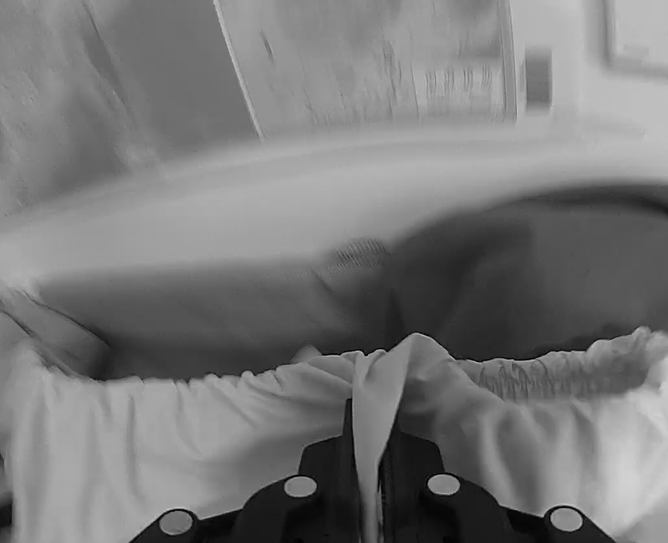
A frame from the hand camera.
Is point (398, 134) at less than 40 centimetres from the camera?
yes

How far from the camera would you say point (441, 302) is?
It's 18.0 centimetres away.

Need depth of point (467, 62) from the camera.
15.6 centimetres or so.

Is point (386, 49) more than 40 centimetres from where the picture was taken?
no

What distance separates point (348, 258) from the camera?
I'd say 23.6 centimetres.

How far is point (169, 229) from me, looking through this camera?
27.4 centimetres.

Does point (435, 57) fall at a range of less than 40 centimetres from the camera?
yes

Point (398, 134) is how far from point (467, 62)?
It's about 5.1 centimetres.

